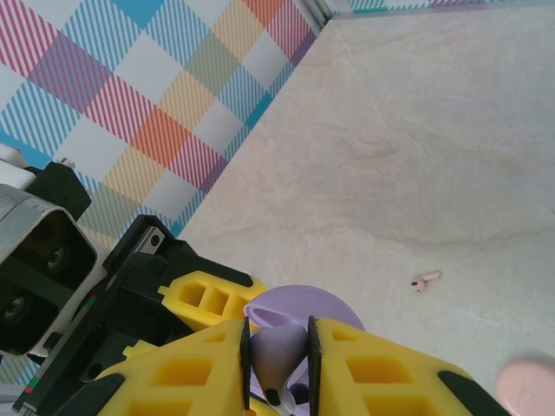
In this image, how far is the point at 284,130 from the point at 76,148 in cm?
36.1

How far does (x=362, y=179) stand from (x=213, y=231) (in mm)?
287

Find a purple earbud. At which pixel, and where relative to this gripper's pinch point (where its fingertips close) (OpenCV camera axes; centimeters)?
[279, 352], offset (0.0, 0.3, -0.4)

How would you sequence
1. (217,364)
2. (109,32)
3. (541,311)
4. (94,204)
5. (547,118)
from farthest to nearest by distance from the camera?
1. (94,204)
2. (109,32)
3. (547,118)
4. (541,311)
5. (217,364)

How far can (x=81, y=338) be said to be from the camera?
0.134 metres

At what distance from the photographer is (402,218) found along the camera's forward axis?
40.5cm

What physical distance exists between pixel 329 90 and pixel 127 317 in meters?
0.542

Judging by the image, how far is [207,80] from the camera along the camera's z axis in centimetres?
66.5

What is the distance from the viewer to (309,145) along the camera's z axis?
56.5cm

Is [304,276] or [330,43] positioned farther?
[330,43]

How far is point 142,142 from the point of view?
0.637 m

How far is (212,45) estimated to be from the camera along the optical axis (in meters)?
0.646

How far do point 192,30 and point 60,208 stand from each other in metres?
0.612

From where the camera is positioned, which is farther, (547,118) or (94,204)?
(94,204)

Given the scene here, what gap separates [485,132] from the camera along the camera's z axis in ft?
1.279

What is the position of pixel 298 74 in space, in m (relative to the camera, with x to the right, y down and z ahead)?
(0.051, -0.270, 0.679)

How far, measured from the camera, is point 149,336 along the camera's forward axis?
0.160 meters

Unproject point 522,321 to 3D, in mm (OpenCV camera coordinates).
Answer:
(216, 98, 292)

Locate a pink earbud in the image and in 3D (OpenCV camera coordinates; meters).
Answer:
(426, 280), at (0.160, 0.075, 0.356)
